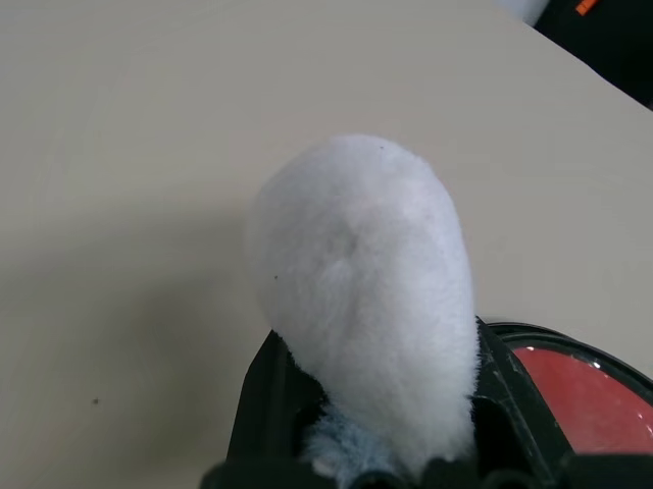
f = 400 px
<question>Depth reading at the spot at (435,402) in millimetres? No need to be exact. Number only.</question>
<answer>58</answer>
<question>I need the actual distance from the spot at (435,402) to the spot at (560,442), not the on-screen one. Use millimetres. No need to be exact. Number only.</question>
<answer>19</answer>
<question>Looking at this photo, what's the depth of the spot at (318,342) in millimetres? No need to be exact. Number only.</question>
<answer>63</answer>
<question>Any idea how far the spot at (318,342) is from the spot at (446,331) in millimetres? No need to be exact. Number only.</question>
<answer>20</answer>
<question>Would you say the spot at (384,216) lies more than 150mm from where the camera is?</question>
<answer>no</answer>
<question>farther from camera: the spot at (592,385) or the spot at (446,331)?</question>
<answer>spot at (592,385)</answer>
